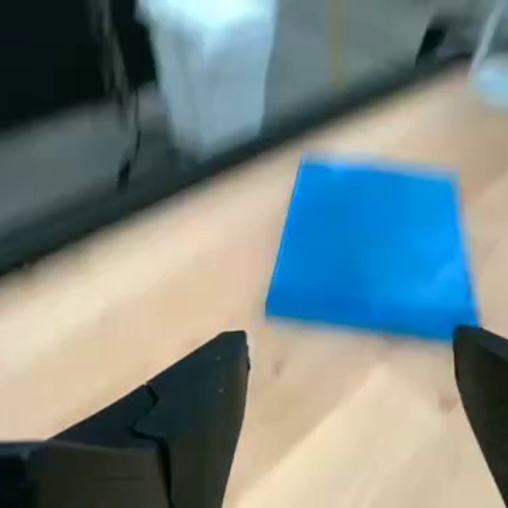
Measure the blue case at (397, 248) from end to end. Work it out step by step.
Real span ≈ 13.5 cm
Opposite edges: (283, 232), (466, 259)
Span in pixels = √((466 - 283)² + (259 - 232)²) = 185 px
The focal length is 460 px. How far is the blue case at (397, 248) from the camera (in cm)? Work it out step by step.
Distance from the camera = focal length × real span / span in pixels = 460 × 13.5 / 185 = 33.6 cm
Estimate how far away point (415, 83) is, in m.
0.56
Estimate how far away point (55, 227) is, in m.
0.33
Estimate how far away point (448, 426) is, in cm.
25.9
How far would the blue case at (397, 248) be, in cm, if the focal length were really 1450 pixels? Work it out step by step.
Distance from the camera = focal length × real span / span in pixels = 1450 × 13.5 / 185 = 105.8 cm
